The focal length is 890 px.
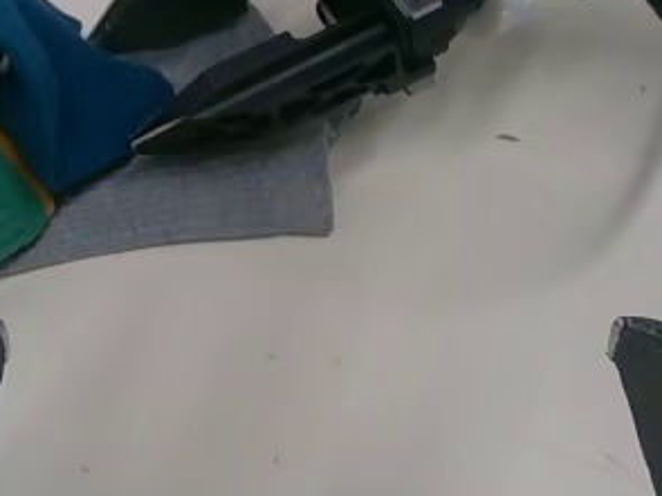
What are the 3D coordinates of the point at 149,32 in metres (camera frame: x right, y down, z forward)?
(-0.058, -0.068, 0.275)

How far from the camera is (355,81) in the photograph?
24.9cm

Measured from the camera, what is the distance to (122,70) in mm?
238

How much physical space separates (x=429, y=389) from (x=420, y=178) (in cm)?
7.6

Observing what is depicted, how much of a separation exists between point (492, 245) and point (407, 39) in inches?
2.75

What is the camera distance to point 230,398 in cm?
22.0

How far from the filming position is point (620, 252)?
0.28 metres

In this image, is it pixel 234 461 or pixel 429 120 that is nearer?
pixel 234 461

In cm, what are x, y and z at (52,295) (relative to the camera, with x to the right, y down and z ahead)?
(-7.3, 1.2, 22.6)

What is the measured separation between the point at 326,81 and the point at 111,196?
0.219ft

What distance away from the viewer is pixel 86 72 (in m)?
0.23

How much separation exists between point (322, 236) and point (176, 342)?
56mm

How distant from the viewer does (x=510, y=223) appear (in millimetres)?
278

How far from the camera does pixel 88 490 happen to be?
0.20 meters

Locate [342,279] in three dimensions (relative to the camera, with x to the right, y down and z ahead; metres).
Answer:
(0.003, 0.009, 0.251)

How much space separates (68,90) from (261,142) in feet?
0.19

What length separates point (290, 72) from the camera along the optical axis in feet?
0.78

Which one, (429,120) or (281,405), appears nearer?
(281,405)

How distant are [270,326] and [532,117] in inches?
5.08

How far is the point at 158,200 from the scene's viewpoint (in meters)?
0.24
